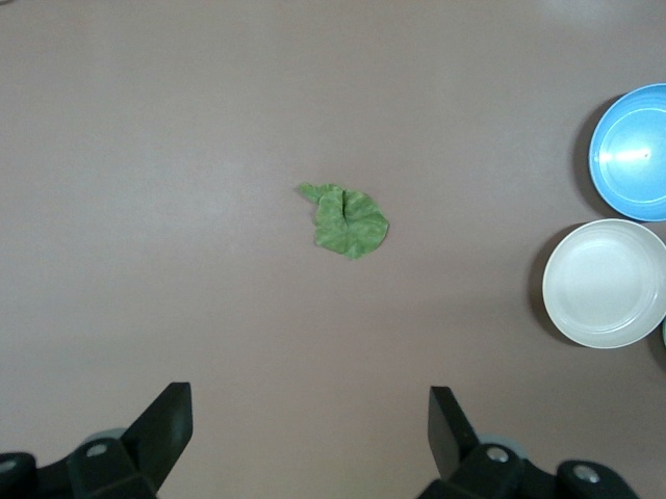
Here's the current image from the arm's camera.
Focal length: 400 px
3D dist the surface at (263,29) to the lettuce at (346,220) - 0.316 metres
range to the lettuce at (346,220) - 0.624 metres
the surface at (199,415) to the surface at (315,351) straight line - 0.222 metres
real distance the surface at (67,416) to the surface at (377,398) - 0.517 metres
